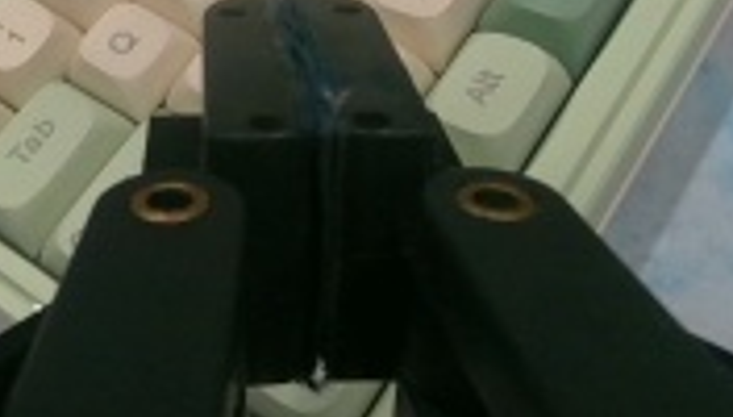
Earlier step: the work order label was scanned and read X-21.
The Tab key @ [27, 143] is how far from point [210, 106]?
0.065 meters
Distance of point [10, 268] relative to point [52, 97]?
0.029 meters
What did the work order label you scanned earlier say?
X-21
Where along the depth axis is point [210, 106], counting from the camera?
0.089 meters
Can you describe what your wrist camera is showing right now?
My black gripper fills the middle and bottom of the view, with its two fingers close together. Behind it is a keyboard with pale cream and green keycaps, some with dark lettering. A blurry bluish surface is visible past the keyboard's edge on the right.
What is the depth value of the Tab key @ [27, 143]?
0.141 meters
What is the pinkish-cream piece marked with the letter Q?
A keyboard keycap
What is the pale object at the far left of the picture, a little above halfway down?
The Tab key
